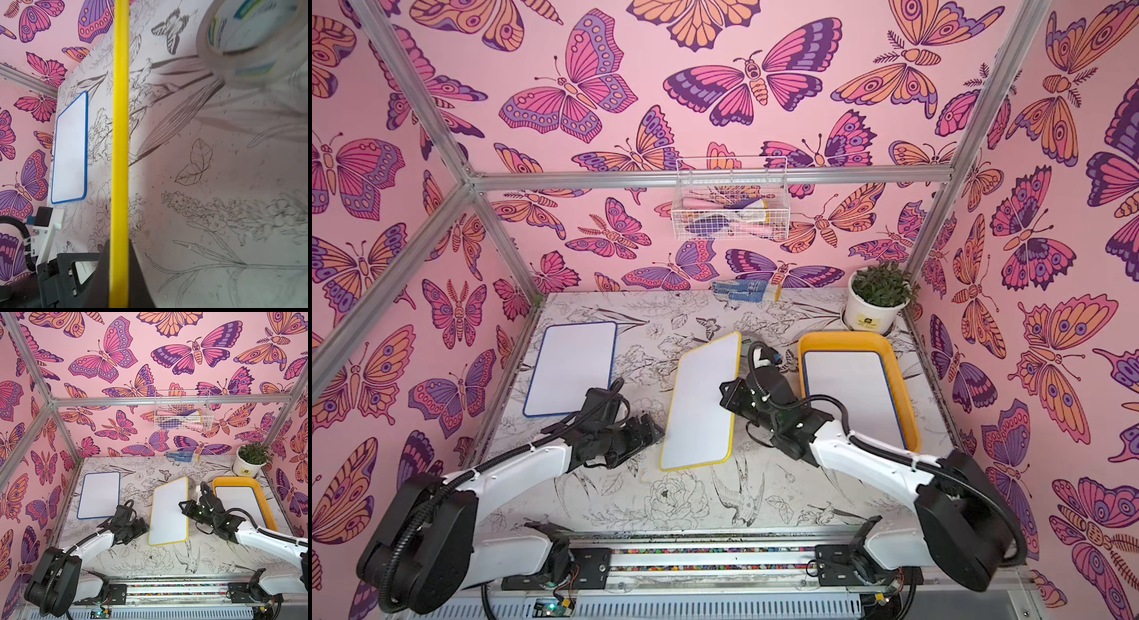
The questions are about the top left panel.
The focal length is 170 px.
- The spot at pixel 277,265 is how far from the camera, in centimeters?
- 19.1 centimeters
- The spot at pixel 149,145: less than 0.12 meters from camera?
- no
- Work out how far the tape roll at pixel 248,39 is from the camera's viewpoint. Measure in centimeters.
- 24.2 centimeters
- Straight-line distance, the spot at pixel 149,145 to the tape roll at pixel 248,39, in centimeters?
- 18.2 centimeters
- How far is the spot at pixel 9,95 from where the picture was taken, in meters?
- 0.557 meters
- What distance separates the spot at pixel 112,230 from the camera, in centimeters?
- 6.2 centimeters
